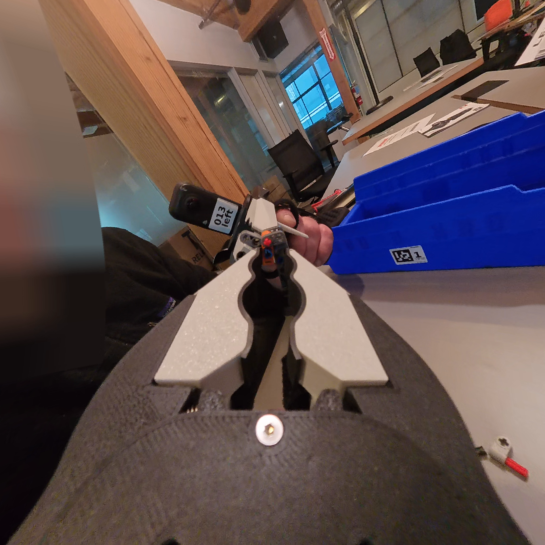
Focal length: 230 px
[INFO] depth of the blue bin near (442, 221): 0.253 meters
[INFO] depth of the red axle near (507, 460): 0.145 meters
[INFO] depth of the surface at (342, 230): 0.337 meters
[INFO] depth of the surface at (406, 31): 4.894 meters
